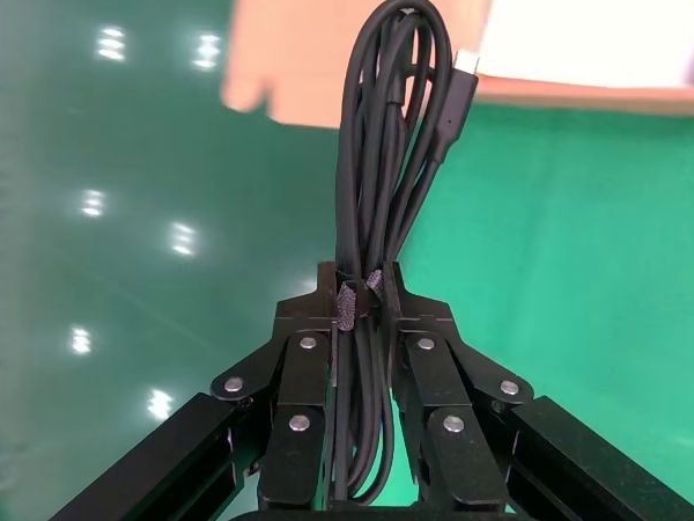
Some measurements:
What's the z-distance of point x=659, y=430 from the camera in m? Return JSON.
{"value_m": 0.331}
What's the z-distance of point x=244, y=406 from the camera in m? Return JSON.
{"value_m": 0.102}
What's the z-distance of point x=684, y=181 from the camera in m? Return JSON.
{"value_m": 0.318}
What's the z-distance of point x=479, y=450 from the camera in m? Return JSON.
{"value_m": 0.088}
What's the z-distance of point x=215, y=431 from the camera in m? Return JSON.
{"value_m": 0.094}
What's the z-distance of point x=629, y=124 from the camera in m? Return JSON.
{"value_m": 0.331}
Report the point-to-point distance between point x=629, y=124 and point x=684, y=181. In m, please. Return JSON.
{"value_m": 0.049}
